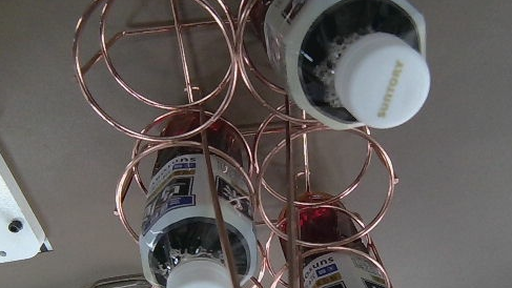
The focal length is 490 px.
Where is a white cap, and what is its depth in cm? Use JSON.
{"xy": [383, 76], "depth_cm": 17.3}
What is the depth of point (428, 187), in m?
0.446
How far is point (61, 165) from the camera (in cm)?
42.7
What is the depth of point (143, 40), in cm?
36.9
